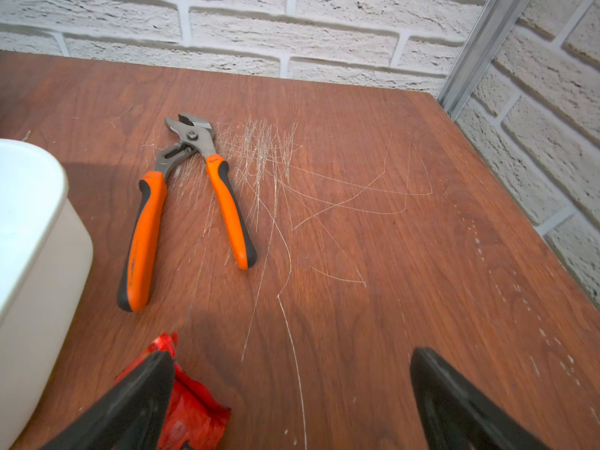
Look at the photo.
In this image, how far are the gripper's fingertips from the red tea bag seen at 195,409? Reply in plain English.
About 62 millimetres.
